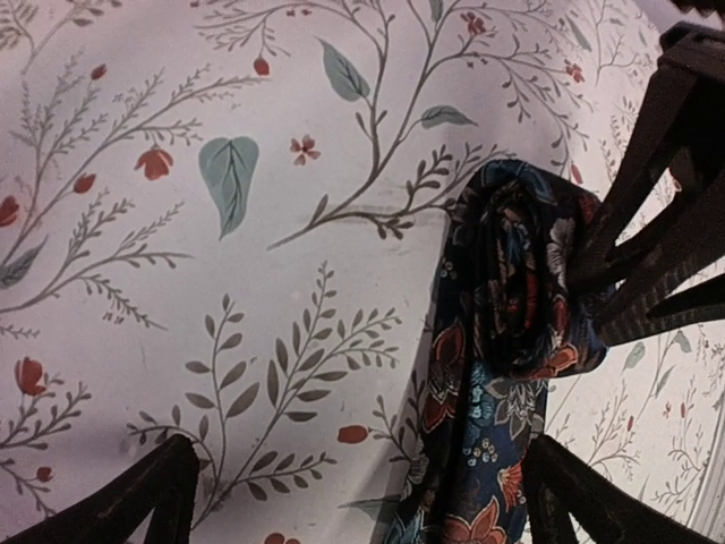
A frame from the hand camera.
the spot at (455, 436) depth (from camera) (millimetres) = 113
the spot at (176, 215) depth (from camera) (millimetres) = 107
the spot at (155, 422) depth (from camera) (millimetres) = 94
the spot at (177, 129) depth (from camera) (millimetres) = 112
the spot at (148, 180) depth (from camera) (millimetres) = 106
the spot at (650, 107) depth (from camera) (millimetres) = 88
